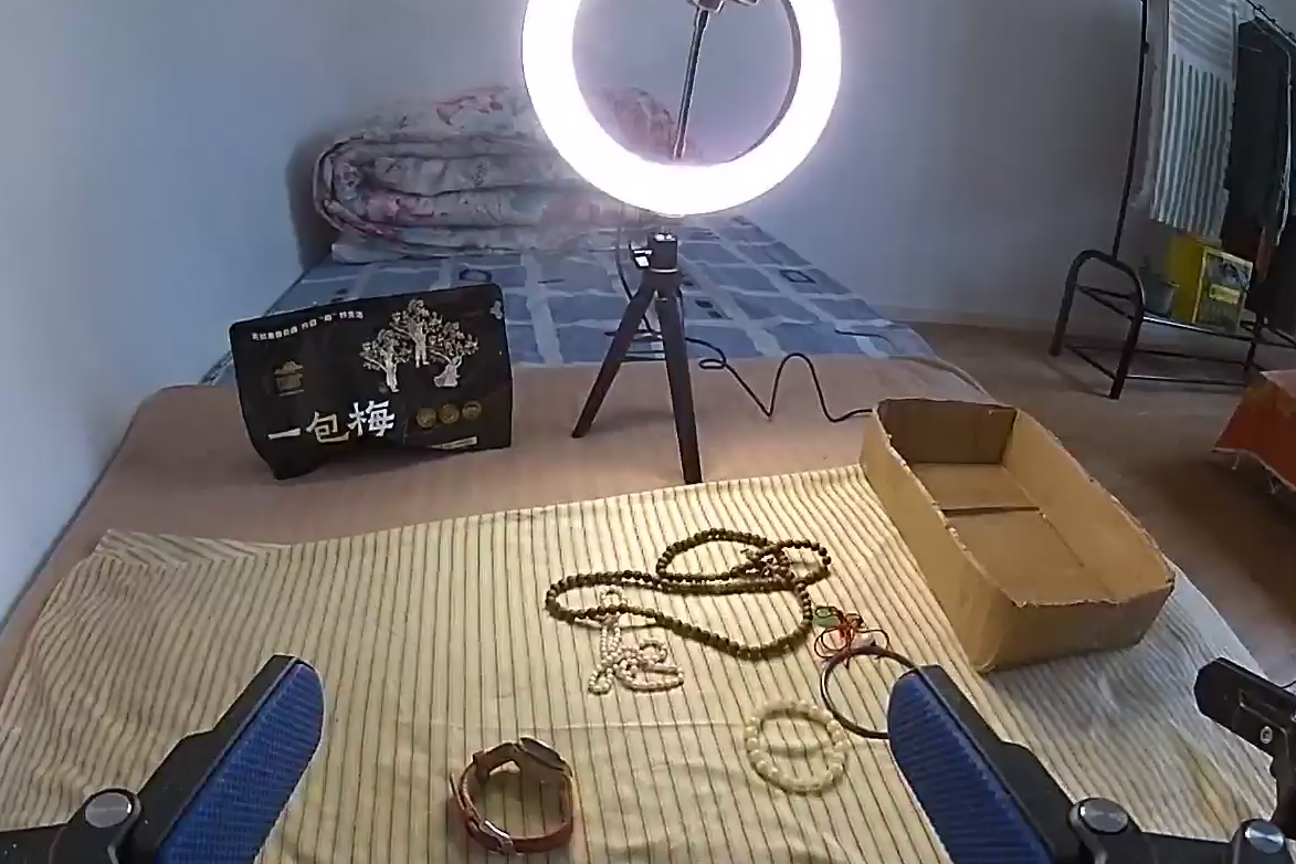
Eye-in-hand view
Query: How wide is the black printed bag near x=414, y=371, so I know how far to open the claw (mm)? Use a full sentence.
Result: In reality, the black printed bag near x=414, y=371 is 121 mm wide.
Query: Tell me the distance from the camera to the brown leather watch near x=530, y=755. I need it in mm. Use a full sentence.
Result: The distance between the lens and the brown leather watch near x=530, y=755 is 314 mm.
